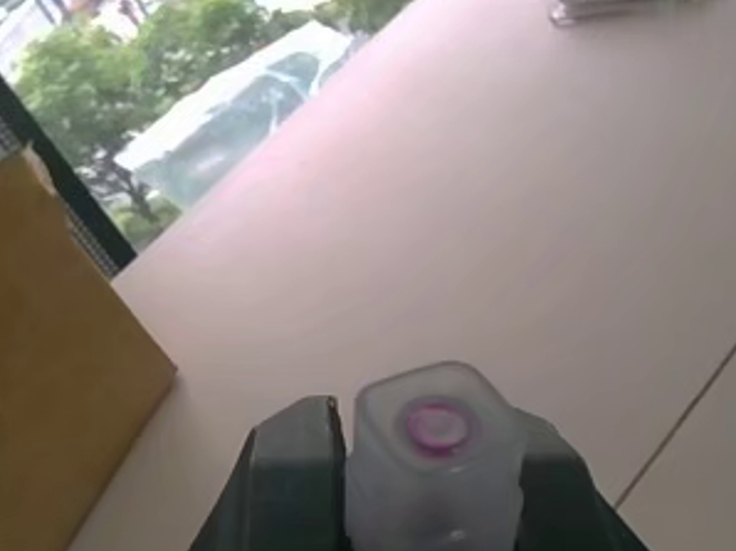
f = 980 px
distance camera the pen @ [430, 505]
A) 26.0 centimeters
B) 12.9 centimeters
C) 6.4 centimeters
C)
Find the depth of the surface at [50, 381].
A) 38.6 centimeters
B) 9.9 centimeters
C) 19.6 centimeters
A)
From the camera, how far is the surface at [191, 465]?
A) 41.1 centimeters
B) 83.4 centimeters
A)
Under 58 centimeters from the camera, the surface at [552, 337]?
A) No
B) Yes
B)
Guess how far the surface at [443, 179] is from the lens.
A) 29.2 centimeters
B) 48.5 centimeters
B)
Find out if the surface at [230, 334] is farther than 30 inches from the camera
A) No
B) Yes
A)
